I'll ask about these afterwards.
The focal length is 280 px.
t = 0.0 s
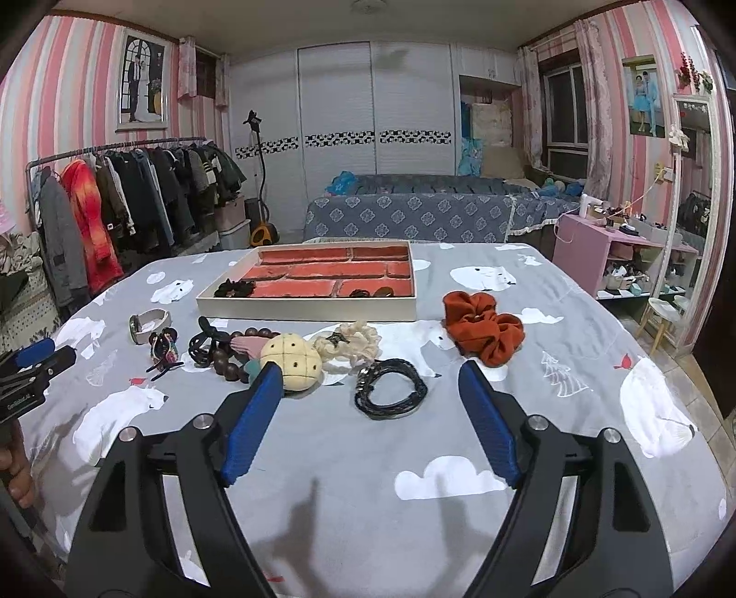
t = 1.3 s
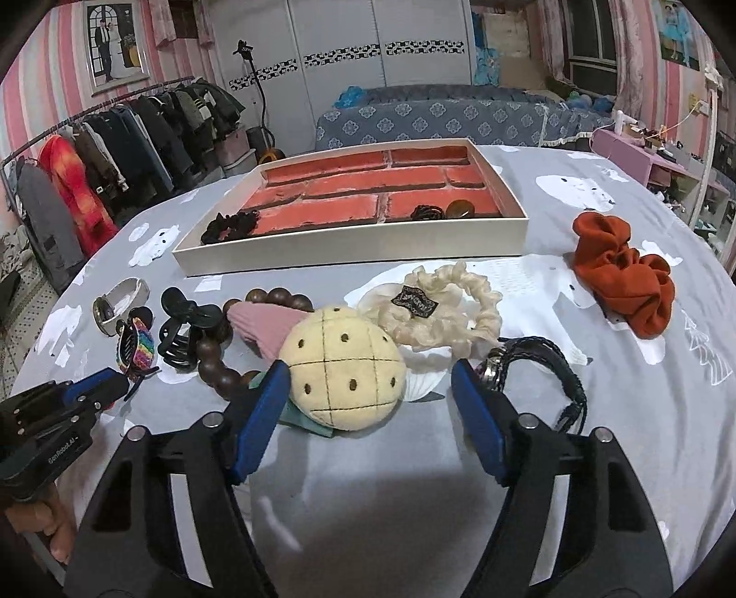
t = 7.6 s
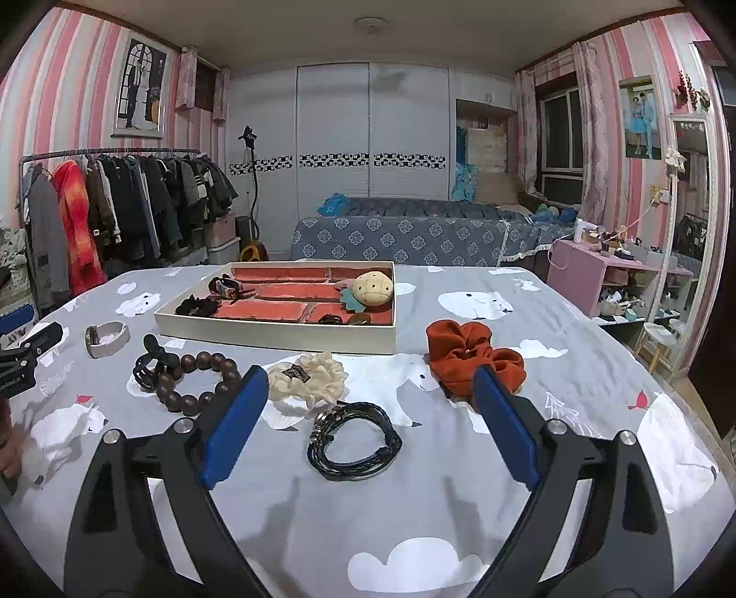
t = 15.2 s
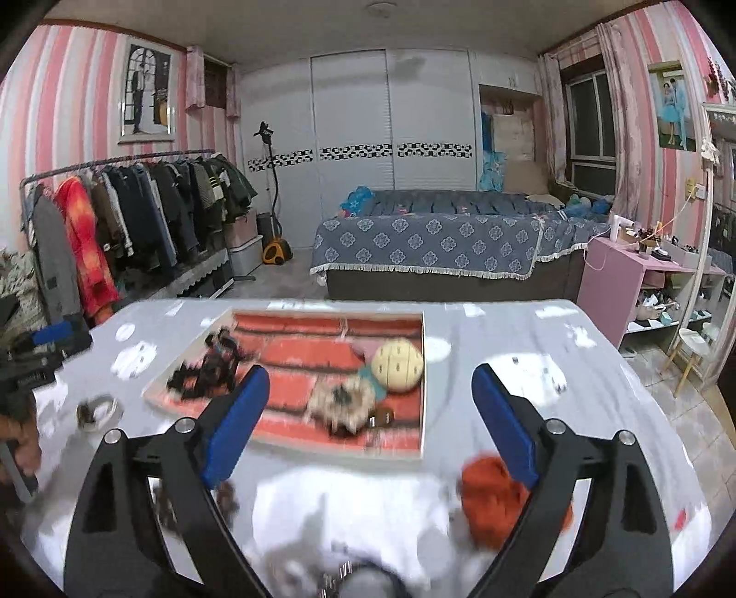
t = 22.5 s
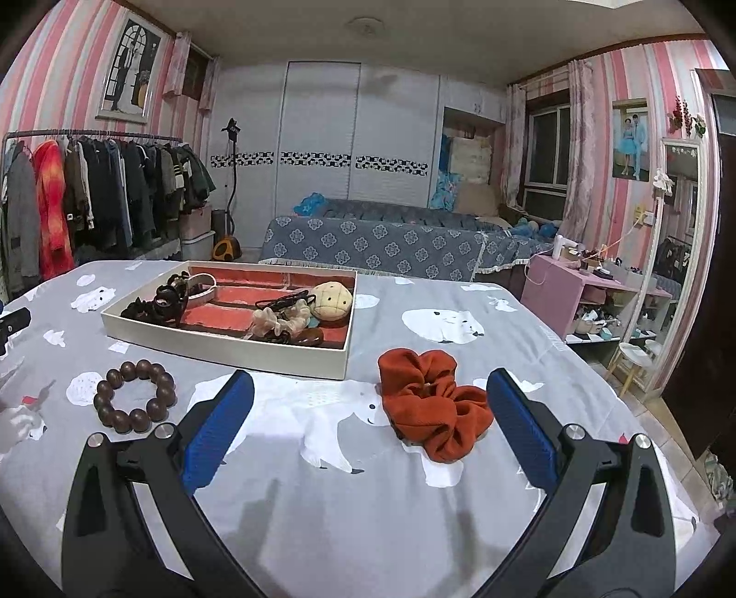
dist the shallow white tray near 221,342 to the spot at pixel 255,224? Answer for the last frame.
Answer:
3.537 m
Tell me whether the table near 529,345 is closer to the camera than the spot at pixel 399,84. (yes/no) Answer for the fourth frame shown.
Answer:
yes
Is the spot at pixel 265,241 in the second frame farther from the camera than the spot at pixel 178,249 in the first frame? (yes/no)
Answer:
no
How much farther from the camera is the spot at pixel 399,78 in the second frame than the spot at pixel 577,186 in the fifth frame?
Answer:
0.792 m
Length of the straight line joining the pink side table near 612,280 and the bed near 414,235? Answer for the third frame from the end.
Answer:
1.290 m
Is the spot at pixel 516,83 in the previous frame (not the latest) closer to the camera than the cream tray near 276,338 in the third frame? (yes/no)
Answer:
no
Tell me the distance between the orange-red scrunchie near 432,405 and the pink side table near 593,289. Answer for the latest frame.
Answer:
1.759 m
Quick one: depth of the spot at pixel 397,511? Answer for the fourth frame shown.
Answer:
0.174 m
